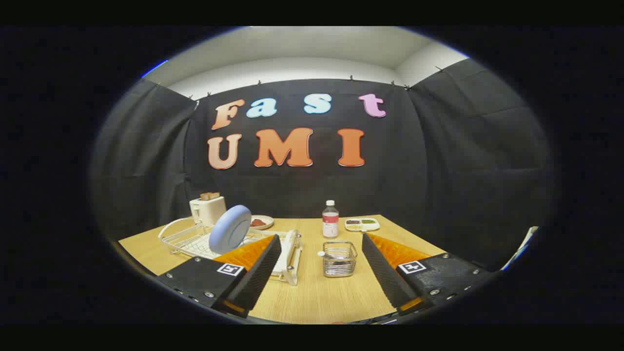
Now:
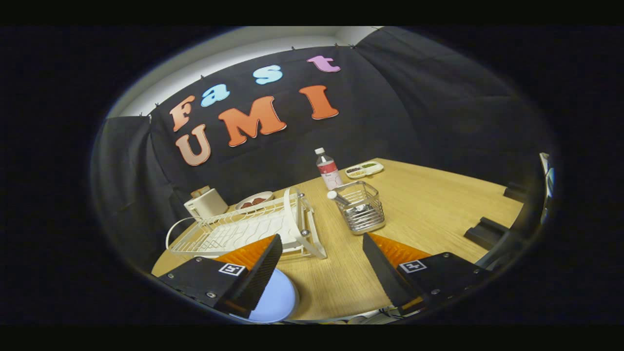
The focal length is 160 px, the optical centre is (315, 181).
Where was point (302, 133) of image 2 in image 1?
[322, 175]
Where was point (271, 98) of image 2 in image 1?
[310, 131]
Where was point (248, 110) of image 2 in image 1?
[285, 136]
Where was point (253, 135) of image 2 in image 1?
[279, 163]
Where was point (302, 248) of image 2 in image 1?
[281, 275]
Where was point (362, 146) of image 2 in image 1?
[371, 201]
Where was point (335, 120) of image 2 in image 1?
[357, 170]
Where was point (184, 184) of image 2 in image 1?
[197, 179]
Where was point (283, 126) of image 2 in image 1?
[309, 163]
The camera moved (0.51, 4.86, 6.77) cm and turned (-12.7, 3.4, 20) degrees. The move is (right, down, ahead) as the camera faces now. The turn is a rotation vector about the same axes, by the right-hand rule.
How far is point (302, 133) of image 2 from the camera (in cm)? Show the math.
In image 1: (322, 175)
Lens distortion: too large to triangulate
Estimated depth: about 79.4 cm
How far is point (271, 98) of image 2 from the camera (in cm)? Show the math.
In image 1: (310, 131)
Lens distortion: too large to triangulate
Estimated depth: about 72.2 cm
